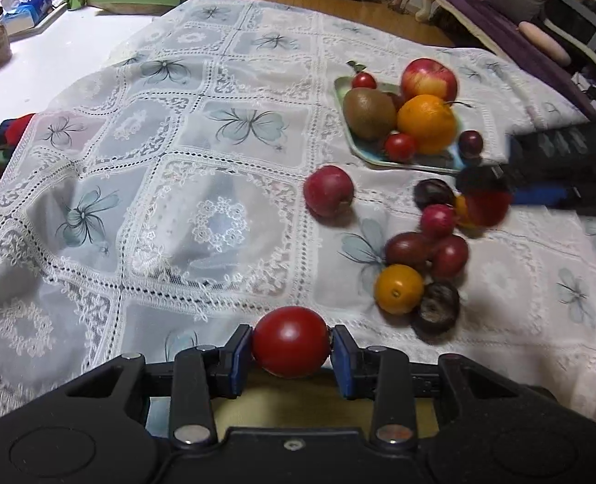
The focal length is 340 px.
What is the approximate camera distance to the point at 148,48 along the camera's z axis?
1.616 ft

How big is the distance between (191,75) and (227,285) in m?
0.29

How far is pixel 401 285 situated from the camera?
0.24 meters

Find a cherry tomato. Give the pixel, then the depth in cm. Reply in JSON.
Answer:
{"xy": [290, 342], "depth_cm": 13.1}

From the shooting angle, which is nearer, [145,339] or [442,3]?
[145,339]

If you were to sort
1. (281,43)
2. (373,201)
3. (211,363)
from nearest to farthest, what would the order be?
(211,363), (373,201), (281,43)

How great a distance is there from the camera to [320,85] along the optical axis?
38.7 cm

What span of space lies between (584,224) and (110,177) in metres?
0.62

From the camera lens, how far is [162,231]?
9.43 inches

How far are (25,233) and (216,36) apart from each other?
42.4cm

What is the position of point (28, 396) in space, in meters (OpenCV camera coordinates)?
(-0.167, 0.094, 0.146)

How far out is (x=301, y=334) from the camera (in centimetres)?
13.3

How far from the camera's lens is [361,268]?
26.2 cm

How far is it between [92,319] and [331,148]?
0.27 metres

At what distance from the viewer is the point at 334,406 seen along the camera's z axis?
20.9cm

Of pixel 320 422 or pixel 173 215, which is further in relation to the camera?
pixel 173 215

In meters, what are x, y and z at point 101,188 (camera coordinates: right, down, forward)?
(-0.186, -0.052, 0.284)

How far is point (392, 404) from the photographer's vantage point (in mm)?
70
